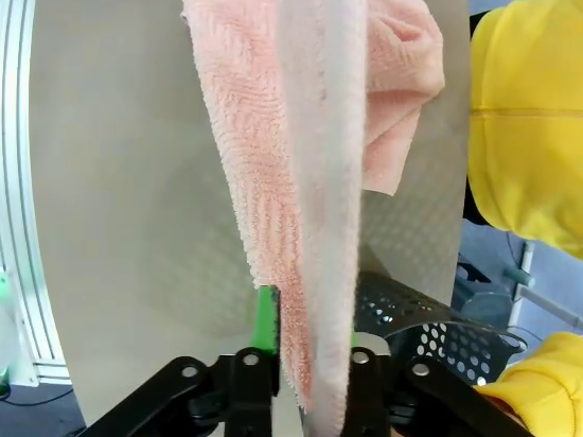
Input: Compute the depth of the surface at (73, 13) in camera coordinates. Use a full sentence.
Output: The range from the camera to the surface at (73, 13) is 14.4 in.
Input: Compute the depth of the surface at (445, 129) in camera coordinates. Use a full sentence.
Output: The range from the camera to the surface at (445, 129) is 20.0 in.
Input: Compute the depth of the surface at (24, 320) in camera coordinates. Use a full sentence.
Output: The range from the camera to the surface at (24, 320) is 22.4 in.
